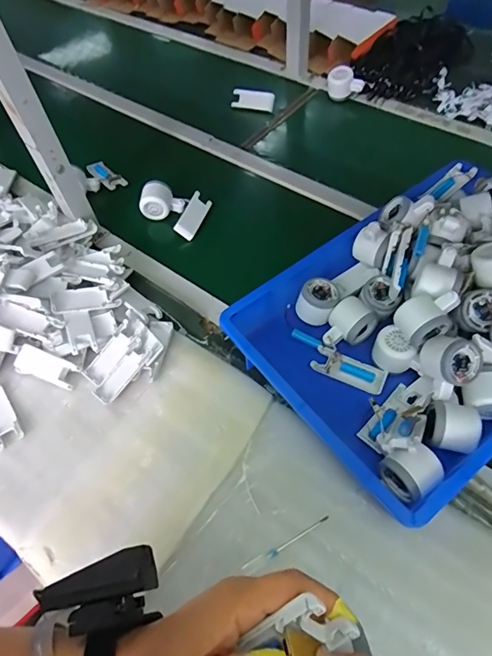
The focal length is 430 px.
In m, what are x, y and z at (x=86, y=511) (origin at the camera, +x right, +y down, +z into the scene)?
(-0.201, 0.232, 0.547)

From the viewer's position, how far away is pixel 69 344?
654mm

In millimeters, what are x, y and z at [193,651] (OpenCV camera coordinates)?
(-29, 181, 241)

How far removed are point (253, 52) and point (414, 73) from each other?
434 mm

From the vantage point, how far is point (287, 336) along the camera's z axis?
66.2 cm

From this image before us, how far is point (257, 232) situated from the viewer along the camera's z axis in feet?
4.108

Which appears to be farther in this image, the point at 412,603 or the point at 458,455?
the point at 458,455

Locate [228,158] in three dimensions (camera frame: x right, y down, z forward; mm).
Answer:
(-40, -388, 989)

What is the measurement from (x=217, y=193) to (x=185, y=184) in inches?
3.41

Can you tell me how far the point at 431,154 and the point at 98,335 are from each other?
0.837m

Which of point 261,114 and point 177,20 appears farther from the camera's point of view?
point 177,20

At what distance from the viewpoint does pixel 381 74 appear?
3.456ft

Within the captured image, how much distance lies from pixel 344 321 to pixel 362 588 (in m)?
0.341

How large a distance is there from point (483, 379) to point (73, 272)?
2.061ft

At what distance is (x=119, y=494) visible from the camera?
1.838 ft

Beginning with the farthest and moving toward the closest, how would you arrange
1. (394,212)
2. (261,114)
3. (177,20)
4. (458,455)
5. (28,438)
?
1. (177,20)
2. (261,114)
3. (394,212)
4. (28,438)
5. (458,455)

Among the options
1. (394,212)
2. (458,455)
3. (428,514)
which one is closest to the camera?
(428,514)

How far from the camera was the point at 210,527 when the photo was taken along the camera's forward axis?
21.08 inches

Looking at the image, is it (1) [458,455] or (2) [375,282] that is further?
(2) [375,282]

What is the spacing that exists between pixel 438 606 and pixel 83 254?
28.12 inches

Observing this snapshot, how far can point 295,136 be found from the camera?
1.140 metres

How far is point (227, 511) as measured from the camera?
1.786 ft

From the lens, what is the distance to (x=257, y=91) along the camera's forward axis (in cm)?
101.3
